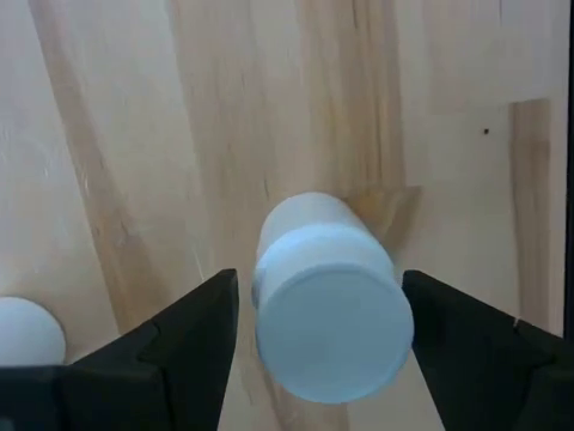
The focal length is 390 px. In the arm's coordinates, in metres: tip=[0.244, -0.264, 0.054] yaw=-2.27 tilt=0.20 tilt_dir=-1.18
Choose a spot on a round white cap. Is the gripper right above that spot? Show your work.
Round white cap: pixel (325, 301)
Going straight down, the gripper lands at: (322, 286)
Gap right in the image ≈ -0.003 m
Gap up in the image ≈ 0.002 m
Image right, in the arm's axes = (cos(yaw), sin(yaw)) = (cos(-2.27), sin(-2.27)) = (-0.644, -0.765)
Image up, in the arm's axes = (-sin(yaw), cos(yaw)) = (0.765, -0.644)
Move = gap right × image right + gap up × image up = -0.003 × (-0.644, -0.765) + 0.002 × (0.765, -0.644) = (0.003, 0.001) m
New position = tip + move = (0.244, -0.264) + (0.003, 0.001) = (0.247, -0.263) m
Distance to move = √(0.003² + 0.001²) = 0.003 m
Lined up (within 0.02 m)? 0.003 < 0.02, so yes
